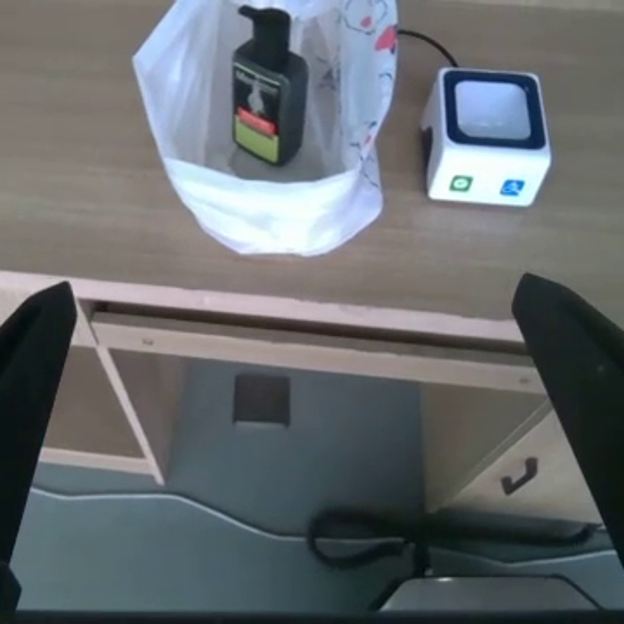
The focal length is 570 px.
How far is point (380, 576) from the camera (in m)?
1.008
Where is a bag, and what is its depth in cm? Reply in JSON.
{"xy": [292, 208], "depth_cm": 40.7}
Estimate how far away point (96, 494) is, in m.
1.083
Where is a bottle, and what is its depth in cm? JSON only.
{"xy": [267, 68], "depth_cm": 46.1}
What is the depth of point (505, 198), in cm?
50.6
